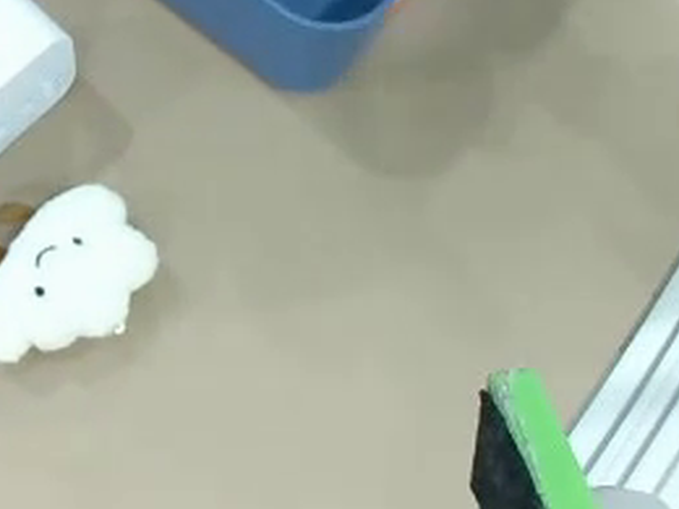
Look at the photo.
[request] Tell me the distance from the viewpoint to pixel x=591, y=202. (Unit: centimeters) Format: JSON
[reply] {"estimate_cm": 57.5}
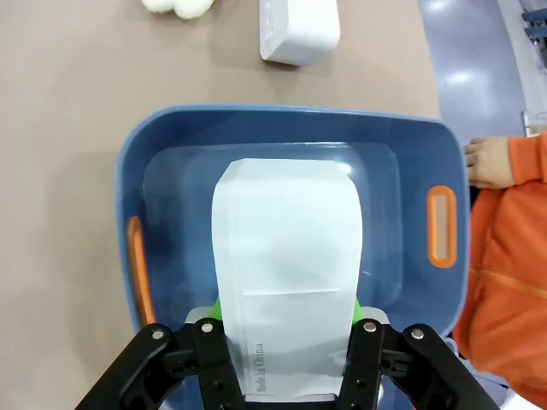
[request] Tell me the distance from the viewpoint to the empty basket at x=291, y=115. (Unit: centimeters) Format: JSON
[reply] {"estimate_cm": 19.2}
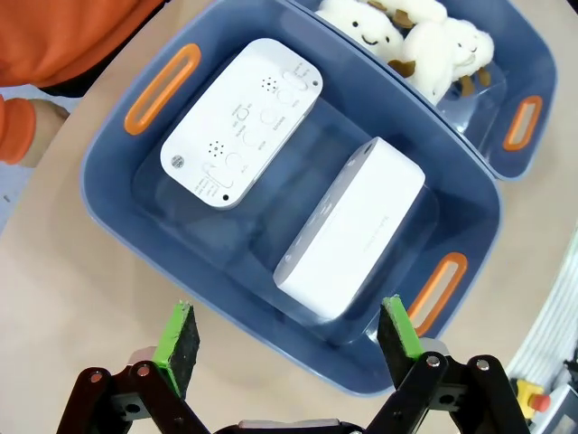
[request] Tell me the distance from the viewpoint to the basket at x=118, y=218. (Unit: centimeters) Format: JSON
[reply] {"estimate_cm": 21.0}
